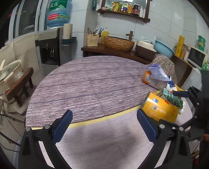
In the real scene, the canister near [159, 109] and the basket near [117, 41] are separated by 30.1 inches, point to point.
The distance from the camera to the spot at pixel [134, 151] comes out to 5.2 inches.
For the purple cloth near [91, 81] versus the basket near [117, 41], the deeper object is the basket.
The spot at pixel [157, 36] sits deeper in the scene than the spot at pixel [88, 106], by 18.5 inches.
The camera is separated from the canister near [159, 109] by 6.7 inches.
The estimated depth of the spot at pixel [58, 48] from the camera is 25.1 inches.
